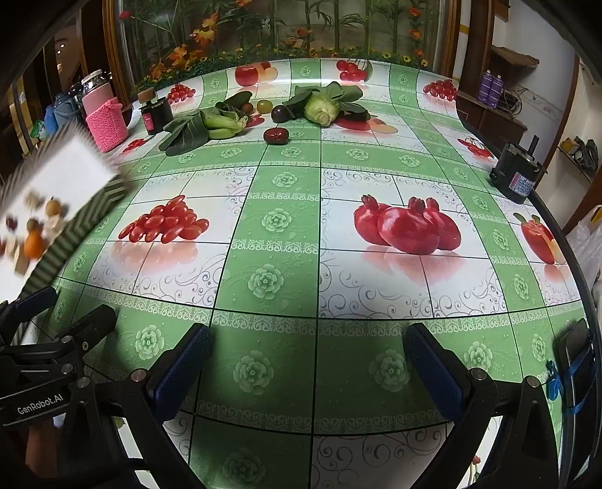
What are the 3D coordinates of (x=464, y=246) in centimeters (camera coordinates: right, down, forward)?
(12.2, -1.0, 14.9)

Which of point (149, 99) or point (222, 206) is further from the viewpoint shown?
point (149, 99)

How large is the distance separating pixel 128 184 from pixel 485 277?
370mm

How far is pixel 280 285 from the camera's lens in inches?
5.20

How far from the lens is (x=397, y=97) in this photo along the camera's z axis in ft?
1.15

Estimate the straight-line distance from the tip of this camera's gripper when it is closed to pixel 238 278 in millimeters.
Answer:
49

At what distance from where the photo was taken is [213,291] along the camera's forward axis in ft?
0.42

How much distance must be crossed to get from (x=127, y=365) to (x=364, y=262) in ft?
0.53

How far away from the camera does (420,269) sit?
138mm

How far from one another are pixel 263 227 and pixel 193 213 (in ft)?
0.21

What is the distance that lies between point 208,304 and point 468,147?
15.76 inches

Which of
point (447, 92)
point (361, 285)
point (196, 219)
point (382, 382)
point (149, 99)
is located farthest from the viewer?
point (447, 92)

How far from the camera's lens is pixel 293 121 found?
0.28 meters

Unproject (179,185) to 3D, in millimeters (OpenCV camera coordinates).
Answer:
(-125, -72, 194)

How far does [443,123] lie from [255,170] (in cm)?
36.8

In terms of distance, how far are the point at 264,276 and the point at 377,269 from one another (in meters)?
0.07

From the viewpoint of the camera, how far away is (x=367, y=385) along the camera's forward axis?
0.10 meters

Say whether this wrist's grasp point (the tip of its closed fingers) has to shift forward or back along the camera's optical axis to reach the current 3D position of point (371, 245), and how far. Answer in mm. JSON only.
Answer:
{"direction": "forward", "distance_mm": 20}

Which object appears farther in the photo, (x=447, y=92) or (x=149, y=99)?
(x=447, y=92)

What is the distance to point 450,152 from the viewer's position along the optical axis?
0.25 meters

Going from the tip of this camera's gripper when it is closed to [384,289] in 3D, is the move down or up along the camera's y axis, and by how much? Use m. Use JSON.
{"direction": "up", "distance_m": 0.018}

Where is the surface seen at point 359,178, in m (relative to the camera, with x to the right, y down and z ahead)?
(0.047, -0.071, 0.195)

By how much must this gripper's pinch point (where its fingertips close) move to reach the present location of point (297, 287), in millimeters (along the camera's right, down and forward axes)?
(-6, -20, 2)

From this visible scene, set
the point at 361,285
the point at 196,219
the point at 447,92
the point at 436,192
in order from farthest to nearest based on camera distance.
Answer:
the point at 447,92
the point at 436,192
the point at 196,219
the point at 361,285

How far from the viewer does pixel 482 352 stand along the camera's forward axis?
0.10 m

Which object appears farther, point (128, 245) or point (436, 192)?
point (436, 192)

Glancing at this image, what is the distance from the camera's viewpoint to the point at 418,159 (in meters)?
0.22
